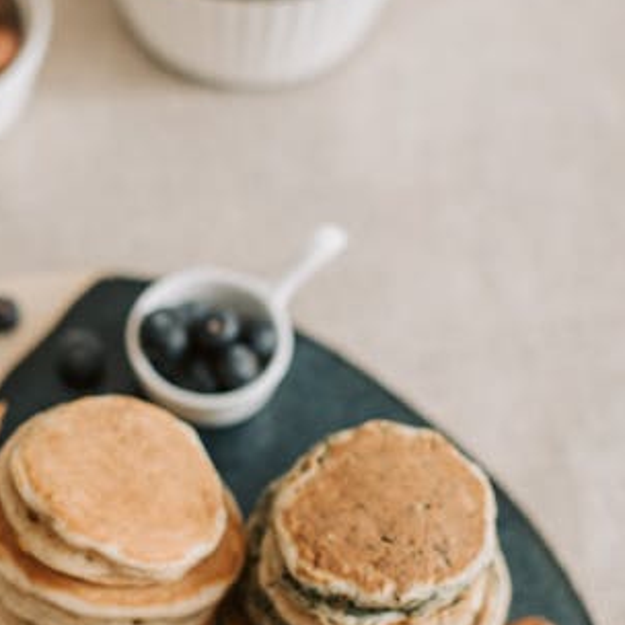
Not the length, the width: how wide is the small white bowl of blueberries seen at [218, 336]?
45mm

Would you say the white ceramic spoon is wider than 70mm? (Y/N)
N

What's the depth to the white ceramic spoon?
702mm

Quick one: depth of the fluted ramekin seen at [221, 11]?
752mm

